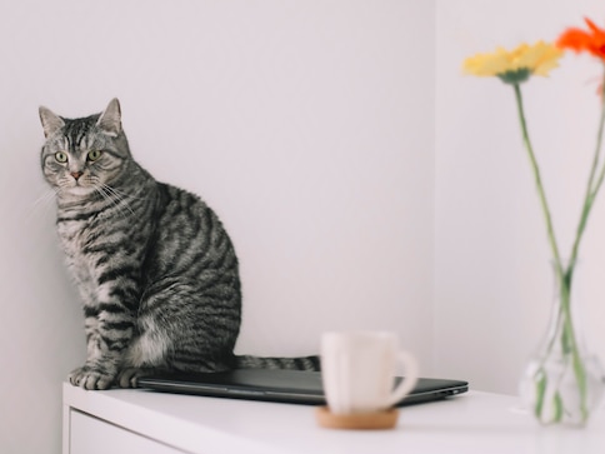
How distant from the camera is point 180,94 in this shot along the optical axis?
5.94 feet

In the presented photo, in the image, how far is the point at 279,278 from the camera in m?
1.92

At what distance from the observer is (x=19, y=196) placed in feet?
5.31

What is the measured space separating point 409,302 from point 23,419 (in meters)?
0.95

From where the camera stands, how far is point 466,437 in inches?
40.5

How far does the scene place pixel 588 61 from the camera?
1.74 metres

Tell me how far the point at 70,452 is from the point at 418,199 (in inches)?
40.2

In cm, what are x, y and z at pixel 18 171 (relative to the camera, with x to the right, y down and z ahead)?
(-54, -10, 162)

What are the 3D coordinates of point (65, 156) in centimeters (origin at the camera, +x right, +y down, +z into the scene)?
(-42, -12, 152)

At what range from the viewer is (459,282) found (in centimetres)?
208

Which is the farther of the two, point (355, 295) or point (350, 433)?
point (355, 295)

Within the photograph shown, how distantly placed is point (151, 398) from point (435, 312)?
37.1 inches

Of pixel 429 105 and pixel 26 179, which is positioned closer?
pixel 26 179

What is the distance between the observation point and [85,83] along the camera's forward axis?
1695mm

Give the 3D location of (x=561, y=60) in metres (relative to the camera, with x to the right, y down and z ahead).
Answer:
(0.54, -0.35, 1.82)

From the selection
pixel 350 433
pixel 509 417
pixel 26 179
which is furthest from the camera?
pixel 26 179

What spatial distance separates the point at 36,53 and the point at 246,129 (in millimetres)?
478

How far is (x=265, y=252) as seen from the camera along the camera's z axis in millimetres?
1906

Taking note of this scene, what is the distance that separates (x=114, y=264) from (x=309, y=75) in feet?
2.33

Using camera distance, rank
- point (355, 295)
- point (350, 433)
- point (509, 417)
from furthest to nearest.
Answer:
point (355, 295), point (509, 417), point (350, 433)

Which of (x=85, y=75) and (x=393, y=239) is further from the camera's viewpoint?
(x=393, y=239)

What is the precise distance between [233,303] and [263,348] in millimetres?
256

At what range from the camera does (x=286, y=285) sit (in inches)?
76.0
